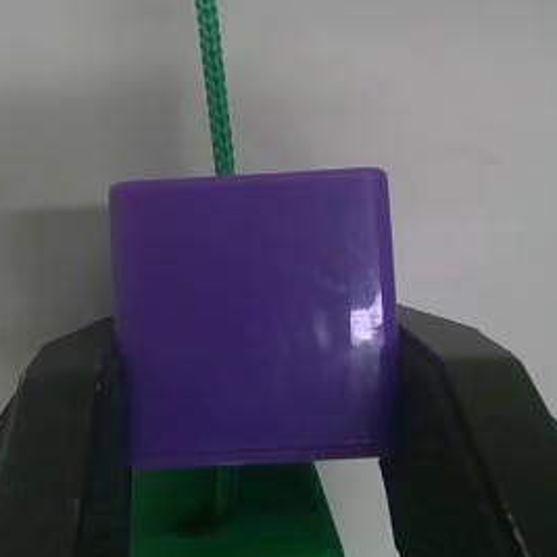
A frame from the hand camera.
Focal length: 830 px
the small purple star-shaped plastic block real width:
29 mm
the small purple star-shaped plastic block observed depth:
84 mm
